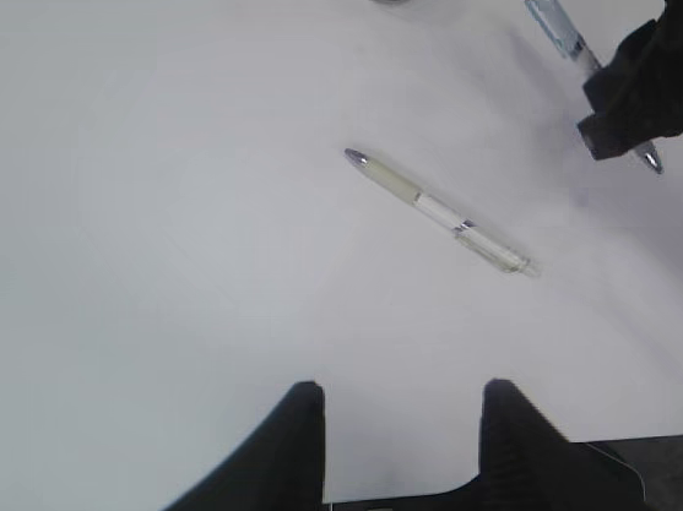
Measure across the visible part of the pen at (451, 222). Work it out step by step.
Actual size ≈ 14.6 cm
Edge pixels: (344, 153), (533, 276)
Apparent size = sqrt((533 - 344)^2 + (276 - 153)^2) = 225 px
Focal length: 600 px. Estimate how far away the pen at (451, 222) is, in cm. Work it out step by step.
Distance from the camera = focal length * actual size / apparent size = 600 * 14.6 / 225 = 38.9 cm
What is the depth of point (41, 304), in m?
0.35
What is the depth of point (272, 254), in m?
0.37
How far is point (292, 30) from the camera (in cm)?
39.1
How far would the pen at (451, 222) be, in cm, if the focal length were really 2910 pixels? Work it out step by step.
Distance from the camera = focal length * actual size / apparent size = 2910 * 14.6 / 225 = 188.8 cm
